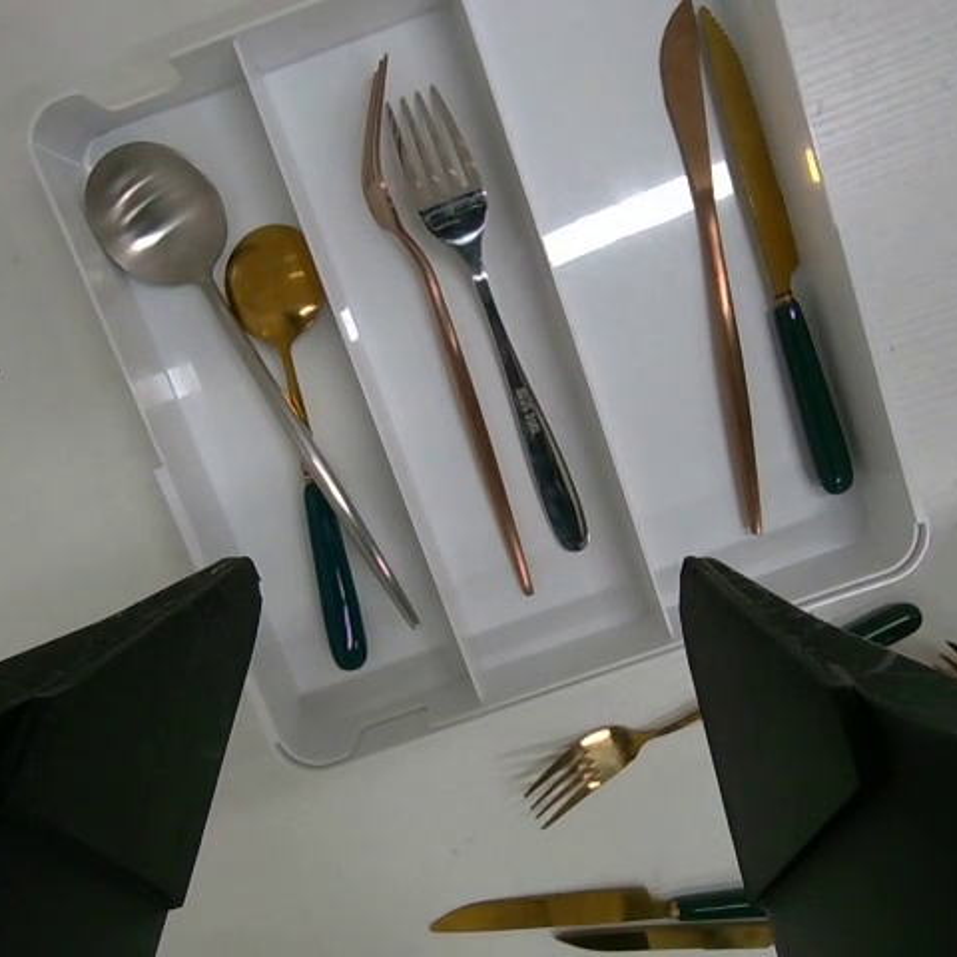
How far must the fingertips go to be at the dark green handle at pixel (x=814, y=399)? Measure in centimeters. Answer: 22.0
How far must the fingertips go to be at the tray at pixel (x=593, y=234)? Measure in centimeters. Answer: 20.5
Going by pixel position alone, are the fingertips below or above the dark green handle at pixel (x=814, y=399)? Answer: below
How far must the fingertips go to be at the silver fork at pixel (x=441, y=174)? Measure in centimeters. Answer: 19.9
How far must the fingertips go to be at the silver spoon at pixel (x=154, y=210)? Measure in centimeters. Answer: 21.6
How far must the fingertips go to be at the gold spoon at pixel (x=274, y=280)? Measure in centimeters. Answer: 19.7
